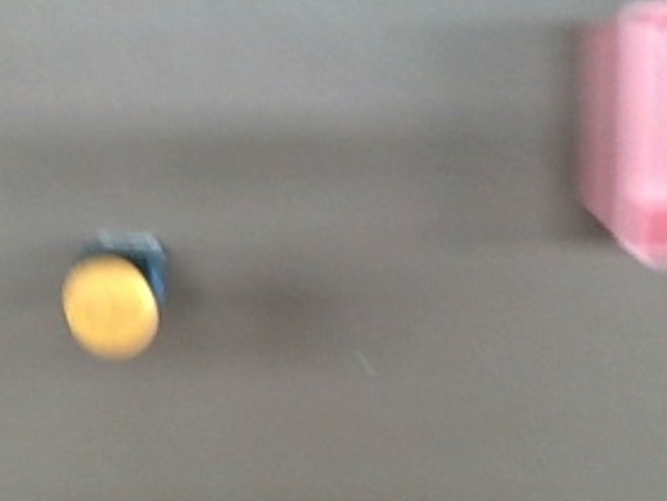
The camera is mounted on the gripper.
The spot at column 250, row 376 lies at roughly 48.8 cm from the camera.
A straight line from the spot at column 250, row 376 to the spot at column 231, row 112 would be 13.9 cm long.
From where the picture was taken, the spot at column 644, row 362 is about 50.8 cm away.
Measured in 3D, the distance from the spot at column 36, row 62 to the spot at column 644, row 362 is 34.8 cm.
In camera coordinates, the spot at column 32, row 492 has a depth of 49.1 cm.
